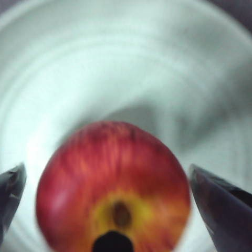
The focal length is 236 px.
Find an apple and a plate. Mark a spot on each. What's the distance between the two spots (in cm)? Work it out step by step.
Apple: pixel (113, 186), depth ≈ 8.4 cm
Plate: pixel (95, 69), depth ≈ 14.4 cm
Gap in the image plane ≈ 5.7 cm
Depth gap = 14.4 - 8.4 = 6.0 cm
Distance = √(gap in the image plane² + depth gap²) = √(5.7² + 6.0²) = 8.3 cm
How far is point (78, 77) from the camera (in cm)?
14.5
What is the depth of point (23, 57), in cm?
13.1
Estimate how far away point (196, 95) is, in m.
0.136
